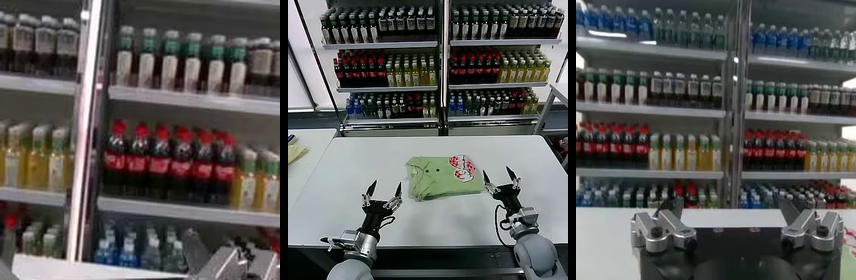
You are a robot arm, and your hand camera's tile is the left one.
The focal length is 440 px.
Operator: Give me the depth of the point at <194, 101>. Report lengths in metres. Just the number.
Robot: 1.39
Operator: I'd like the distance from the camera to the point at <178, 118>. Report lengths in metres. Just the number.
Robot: 1.69
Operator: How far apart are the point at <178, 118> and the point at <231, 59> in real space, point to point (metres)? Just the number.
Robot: 0.35
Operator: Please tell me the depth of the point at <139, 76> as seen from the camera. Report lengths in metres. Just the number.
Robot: 1.43
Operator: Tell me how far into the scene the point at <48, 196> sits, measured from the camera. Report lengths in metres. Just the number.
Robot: 1.35
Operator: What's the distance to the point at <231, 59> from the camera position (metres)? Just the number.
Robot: 1.43
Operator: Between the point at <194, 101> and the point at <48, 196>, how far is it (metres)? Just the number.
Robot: 0.55
